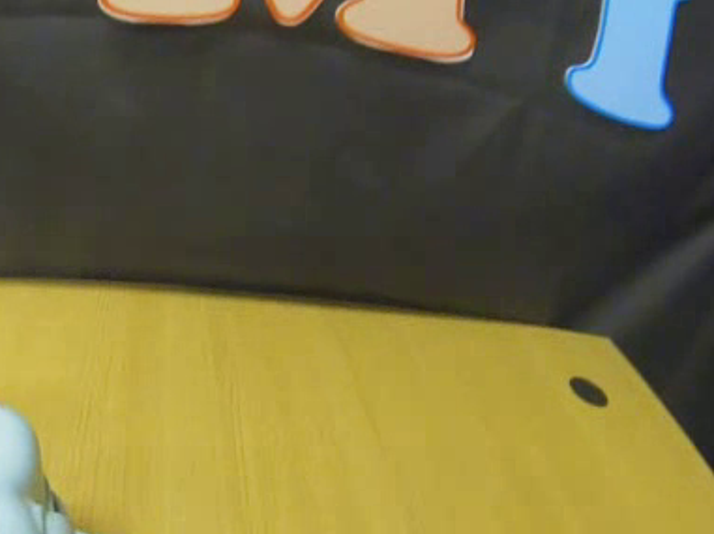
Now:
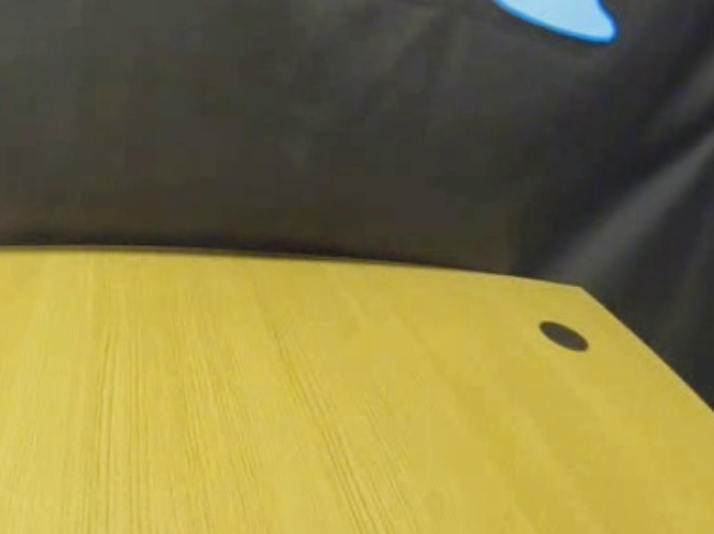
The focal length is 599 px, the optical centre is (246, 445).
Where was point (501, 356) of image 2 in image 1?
[534, 408]
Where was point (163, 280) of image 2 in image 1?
[266, 325]
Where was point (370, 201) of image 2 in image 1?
[440, 264]
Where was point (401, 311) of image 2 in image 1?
[458, 362]
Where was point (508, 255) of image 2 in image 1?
[550, 310]
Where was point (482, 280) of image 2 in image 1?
[526, 333]
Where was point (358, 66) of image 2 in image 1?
[449, 152]
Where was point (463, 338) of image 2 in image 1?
[506, 389]
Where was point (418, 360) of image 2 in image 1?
[471, 411]
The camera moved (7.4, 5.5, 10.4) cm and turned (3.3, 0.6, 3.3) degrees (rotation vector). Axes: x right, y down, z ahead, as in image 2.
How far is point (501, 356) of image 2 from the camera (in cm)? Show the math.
Same point in image 1: (534, 408)
Lens distortion: too large to triangulate
Depth by eye: about 46.0 cm
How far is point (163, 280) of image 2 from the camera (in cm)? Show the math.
Same point in image 1: (266, 325)
Lens distortion: too large to triangulate
Depth by eye: about 47.2 cm
